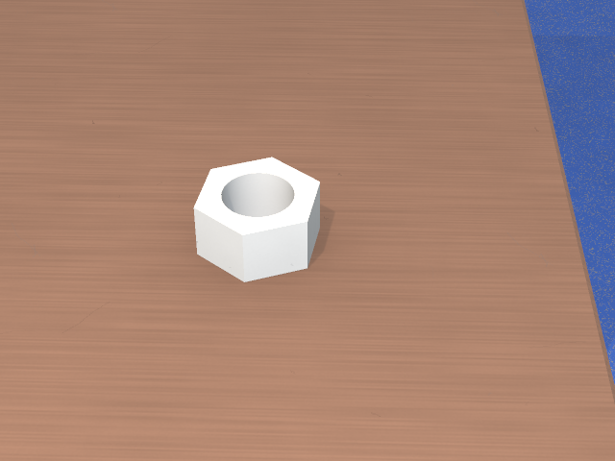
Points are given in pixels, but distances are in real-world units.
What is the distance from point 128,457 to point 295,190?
111 millimetres

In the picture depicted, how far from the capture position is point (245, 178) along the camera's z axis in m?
0.413

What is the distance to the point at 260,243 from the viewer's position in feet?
1.283

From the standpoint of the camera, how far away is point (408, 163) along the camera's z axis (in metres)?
0.453

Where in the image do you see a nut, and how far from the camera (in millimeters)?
(258, 236), 389 millimeters

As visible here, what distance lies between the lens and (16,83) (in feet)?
1.632

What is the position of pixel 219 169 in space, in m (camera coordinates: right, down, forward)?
(-0.030, -0.021, 0.415)

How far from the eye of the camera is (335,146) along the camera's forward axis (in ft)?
1.514

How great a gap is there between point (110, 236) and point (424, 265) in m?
0.109

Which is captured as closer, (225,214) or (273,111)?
(225,214)

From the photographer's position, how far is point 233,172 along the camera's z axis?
0.413 m

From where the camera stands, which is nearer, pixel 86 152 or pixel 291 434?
pixel 291 434

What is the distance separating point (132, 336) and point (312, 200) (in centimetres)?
7.5

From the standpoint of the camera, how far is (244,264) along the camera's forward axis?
394 mm

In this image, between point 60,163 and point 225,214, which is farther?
point 60,163

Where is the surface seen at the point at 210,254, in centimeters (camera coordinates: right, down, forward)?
(-3.3, 0.8, 40.5)

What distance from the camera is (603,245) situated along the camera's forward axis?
1664mm

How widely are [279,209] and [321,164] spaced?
0.128ft
